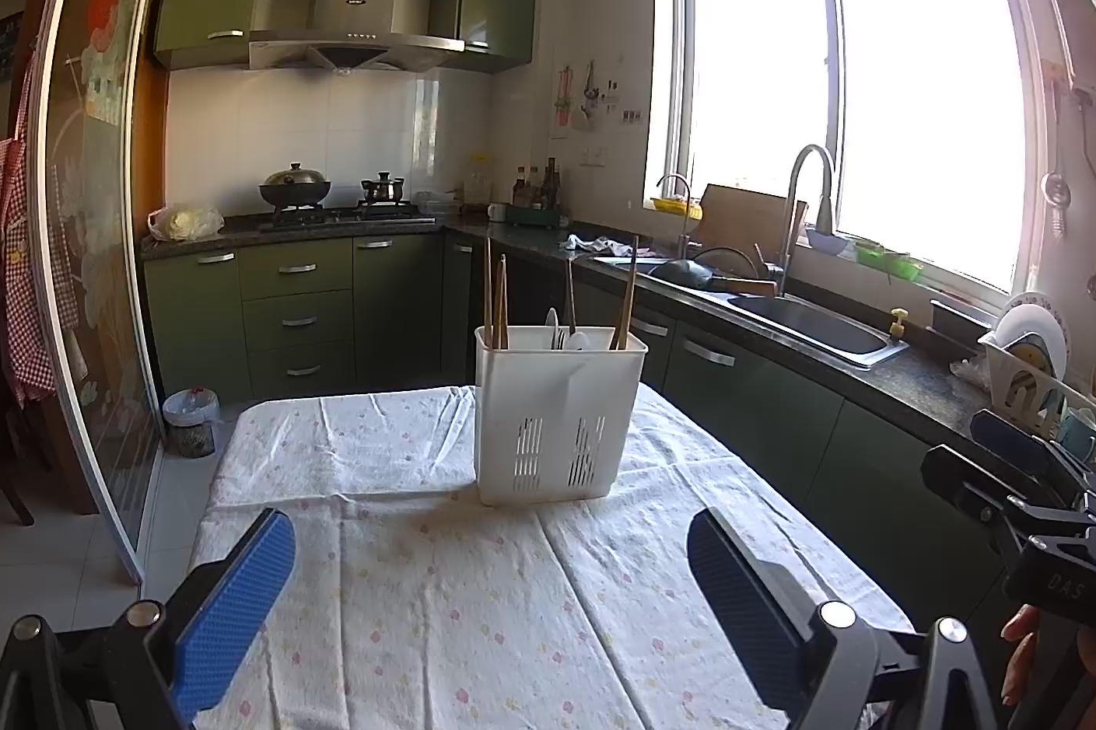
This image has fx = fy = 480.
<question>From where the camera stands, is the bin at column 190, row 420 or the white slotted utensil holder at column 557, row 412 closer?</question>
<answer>That's the white slotted utensil holder.</answer>
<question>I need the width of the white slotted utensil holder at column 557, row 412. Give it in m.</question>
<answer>I'd estimate 0.137 m.</answer>
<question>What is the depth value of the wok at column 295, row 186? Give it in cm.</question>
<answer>Somewhere near 176.1 cm.</answer>
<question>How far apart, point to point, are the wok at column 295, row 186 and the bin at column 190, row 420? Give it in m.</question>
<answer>My estimate is 1.032 m.</answer>
